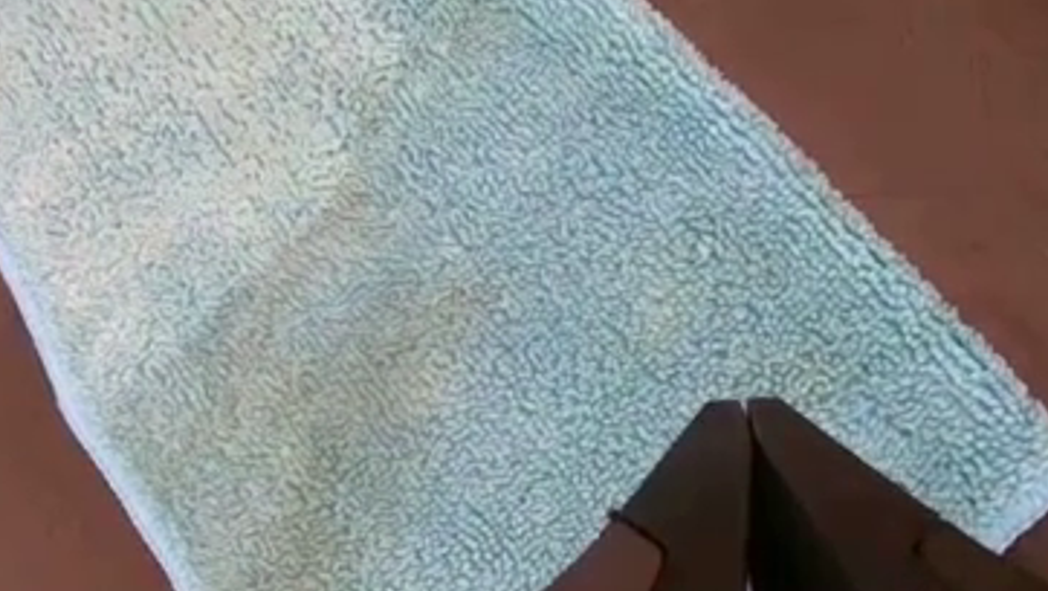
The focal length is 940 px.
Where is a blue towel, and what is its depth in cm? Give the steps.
Pixel: (403, 227)
Edge pixels: (119, 497), (685, 41)
Apparent span = √((685 − 119)² + (497 − 41)²) = 727 px
Physical span ≈ 15.3 cm
Depth = focal length × physical span ÷ apparent span = 940 × 15.3 ÷ 727 = 19.8 cm
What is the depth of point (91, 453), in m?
0.20
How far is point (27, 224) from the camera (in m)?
0.22
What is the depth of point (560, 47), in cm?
19.8
